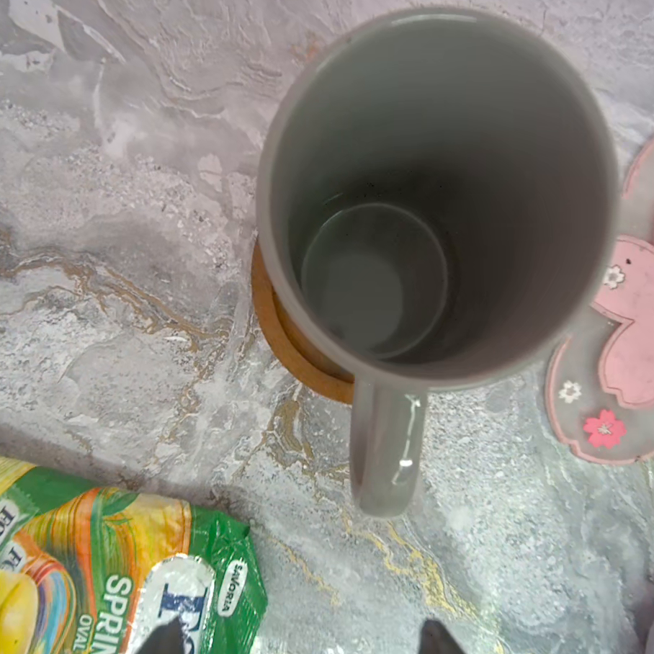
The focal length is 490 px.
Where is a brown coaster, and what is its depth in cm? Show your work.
Position in the image: (308, 364)
Opposite edges: (251, 279), (339, 401)
Size in the image = √((339 − 251)² + (401 − 279)²) = 150 px
True size ≈ 6.5 cm
Depth = focal length × true size / size in the image = 490 × 6.5 / 150 = 21.2 cm
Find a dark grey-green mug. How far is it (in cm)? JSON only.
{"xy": [395, 208], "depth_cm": 21.9}
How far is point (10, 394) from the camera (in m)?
0.234
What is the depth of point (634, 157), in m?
0.224
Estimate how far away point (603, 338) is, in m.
0.226
